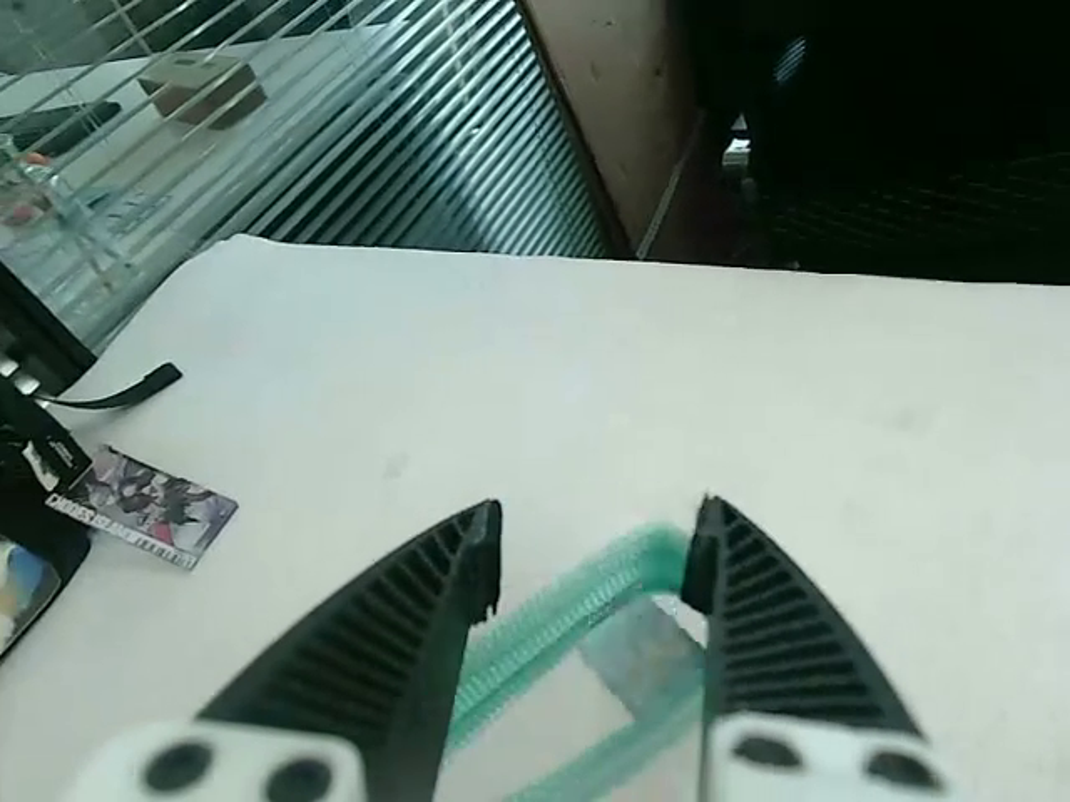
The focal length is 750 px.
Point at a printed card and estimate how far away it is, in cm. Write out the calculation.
Position in the image: (142, 503)
Edge pixels: (80, 476), (216, 537)
Size in pixels = sqrt((216 - 80)^2 + (537 - 476)^2) = 149 px
Actual size: about 9.8 cm
Distance = focal length * actual size / size in pixels = 750 * 9.8 / 149 = 49.3 cm
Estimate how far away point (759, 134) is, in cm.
69.6
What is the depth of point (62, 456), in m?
0.475
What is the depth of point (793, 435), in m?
0.396
